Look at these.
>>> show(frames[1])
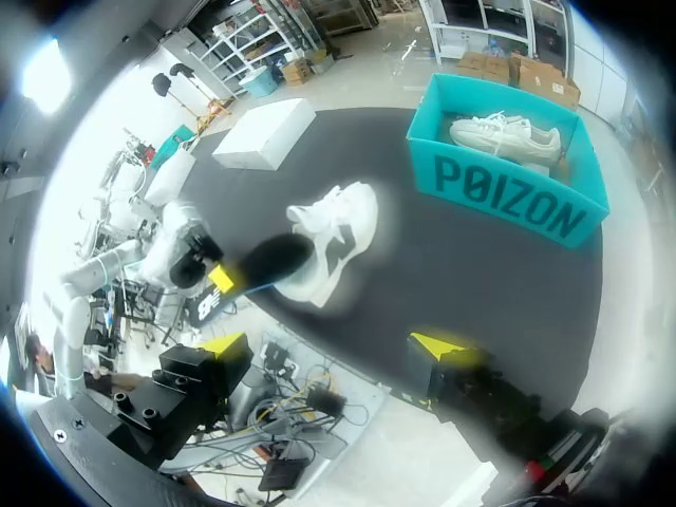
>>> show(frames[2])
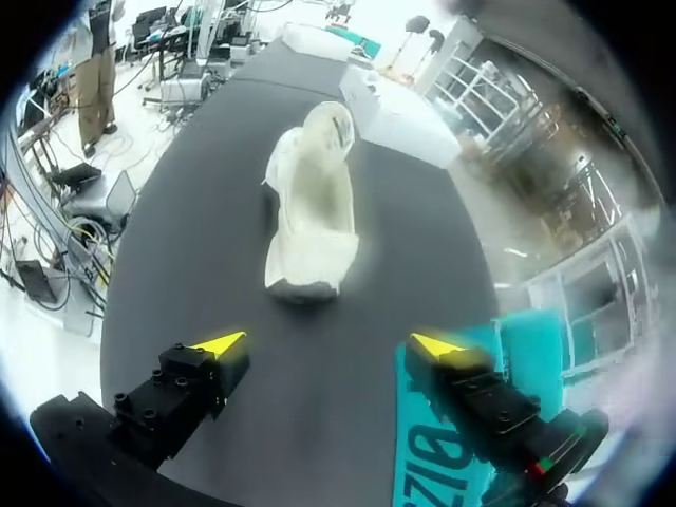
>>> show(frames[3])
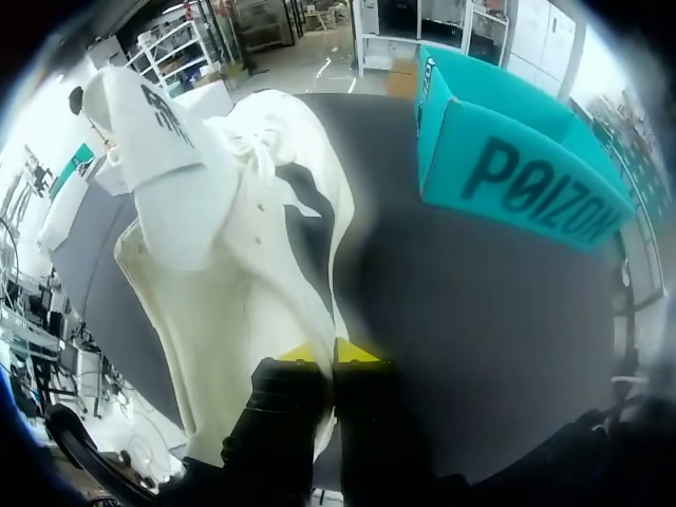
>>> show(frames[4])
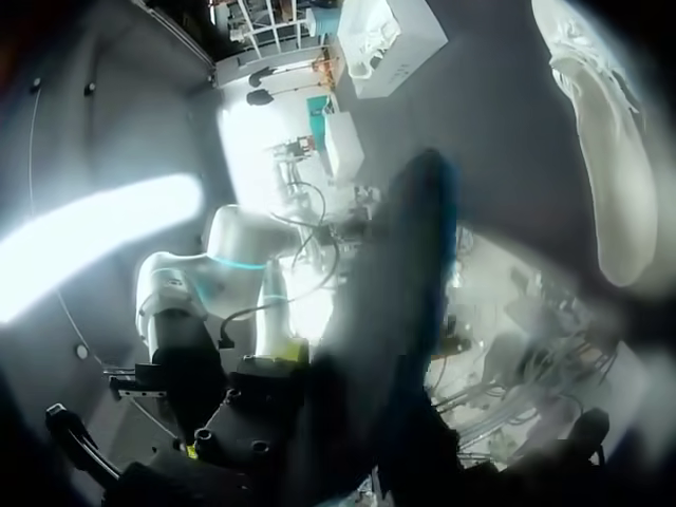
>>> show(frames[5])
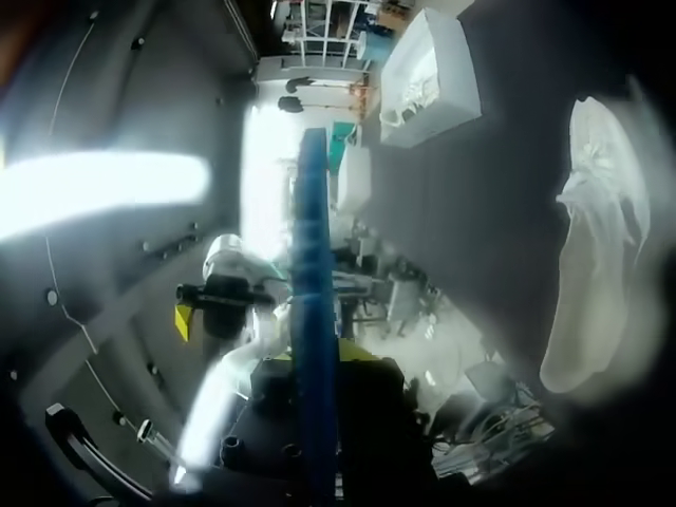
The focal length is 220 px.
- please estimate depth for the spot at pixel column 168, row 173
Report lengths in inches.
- ~86.0 in
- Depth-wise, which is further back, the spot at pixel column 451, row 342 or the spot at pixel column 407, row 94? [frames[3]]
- The spot at pixel column 407, row 94
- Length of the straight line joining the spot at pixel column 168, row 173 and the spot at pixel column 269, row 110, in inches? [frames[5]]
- ~109.9 in
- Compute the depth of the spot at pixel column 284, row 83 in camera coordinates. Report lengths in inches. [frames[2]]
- ~20.5 in
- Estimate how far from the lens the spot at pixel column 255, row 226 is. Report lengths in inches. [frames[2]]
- ~11.2 in
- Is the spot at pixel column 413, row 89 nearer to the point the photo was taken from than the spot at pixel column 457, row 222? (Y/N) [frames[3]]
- N
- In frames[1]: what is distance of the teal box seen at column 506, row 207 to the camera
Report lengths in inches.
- ~12.5 in
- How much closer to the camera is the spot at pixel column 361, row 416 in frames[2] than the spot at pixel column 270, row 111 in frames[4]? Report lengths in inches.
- 138.0 in
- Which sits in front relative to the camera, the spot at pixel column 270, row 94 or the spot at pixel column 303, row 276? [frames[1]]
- The spot at pixel column 303, row 276
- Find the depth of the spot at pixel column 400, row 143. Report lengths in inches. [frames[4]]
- ~24.3 in
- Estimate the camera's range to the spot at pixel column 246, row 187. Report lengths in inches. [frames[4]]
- ~160.7 in
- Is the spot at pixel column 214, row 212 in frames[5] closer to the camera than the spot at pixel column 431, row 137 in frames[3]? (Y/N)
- N
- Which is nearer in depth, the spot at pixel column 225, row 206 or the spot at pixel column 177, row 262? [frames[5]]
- The spot at pixel column 177, row 262
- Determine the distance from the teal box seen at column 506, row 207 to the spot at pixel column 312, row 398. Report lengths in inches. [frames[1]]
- ~45.7 in
